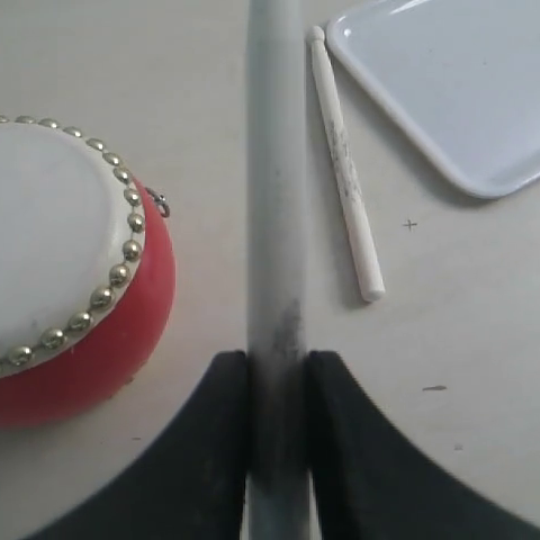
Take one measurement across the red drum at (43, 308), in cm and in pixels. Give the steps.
Actual size ~ 13.6 cm
Endpoints: (43, 119), (43, 422)
Size in the image = 422 - 119 = 303 px
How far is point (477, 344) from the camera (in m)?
0.326
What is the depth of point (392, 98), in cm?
41.2
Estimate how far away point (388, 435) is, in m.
0.083
